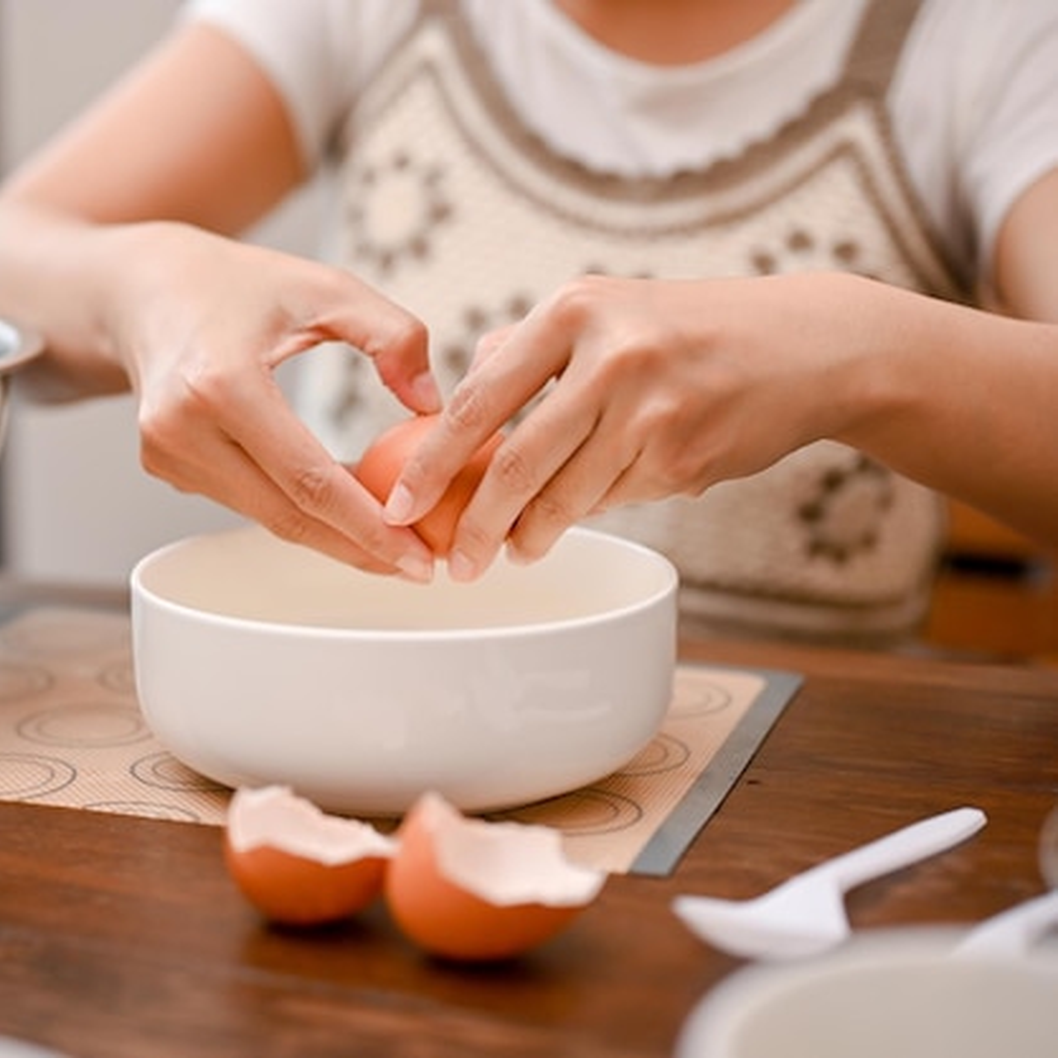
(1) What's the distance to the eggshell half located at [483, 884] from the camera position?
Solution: 27.6 in
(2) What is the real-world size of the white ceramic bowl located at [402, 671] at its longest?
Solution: 5.8 in
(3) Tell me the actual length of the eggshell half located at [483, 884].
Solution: 2.0 in
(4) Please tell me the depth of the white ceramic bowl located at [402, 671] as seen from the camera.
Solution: 29.9 in
